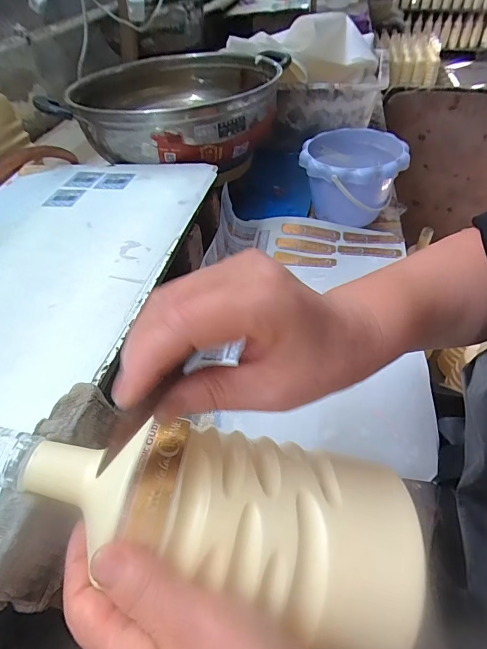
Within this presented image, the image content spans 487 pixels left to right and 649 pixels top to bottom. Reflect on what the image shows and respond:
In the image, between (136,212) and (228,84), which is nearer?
(136,212)

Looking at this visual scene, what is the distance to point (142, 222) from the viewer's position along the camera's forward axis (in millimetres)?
428

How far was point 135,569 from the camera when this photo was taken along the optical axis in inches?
6.78

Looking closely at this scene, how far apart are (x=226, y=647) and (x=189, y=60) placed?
0.841 m

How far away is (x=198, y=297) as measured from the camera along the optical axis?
0.503ft

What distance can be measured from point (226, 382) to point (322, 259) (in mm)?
426

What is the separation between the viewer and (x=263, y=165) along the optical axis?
0.710m

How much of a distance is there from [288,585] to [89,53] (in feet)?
4.657

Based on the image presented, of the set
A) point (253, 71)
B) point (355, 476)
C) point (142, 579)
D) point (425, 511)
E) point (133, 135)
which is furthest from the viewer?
point (253, 71)

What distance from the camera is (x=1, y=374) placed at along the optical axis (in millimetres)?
300

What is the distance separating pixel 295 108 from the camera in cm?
73.4

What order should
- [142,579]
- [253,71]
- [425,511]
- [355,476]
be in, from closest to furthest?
1. [142,579]
2. [355,476]
3. [425,511]
4. [253,71]

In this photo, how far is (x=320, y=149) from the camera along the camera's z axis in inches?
23.57

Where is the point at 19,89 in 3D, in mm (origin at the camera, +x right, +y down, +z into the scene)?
(-560, -587, 938)

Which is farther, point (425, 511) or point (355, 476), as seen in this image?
point (425, 511)

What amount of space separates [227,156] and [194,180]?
10.9 centimetres

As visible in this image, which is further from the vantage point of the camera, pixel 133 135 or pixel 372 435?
pixel 133 135

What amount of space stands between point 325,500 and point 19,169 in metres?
0.617

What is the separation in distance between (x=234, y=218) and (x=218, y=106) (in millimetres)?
157

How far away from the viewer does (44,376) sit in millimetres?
293

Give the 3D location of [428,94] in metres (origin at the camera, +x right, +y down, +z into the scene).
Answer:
(0.560, -0.695, 1.135)

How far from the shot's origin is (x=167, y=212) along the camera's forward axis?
44.1 cm

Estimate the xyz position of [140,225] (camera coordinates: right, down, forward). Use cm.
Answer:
(-11.6, -11.2, 42.4)
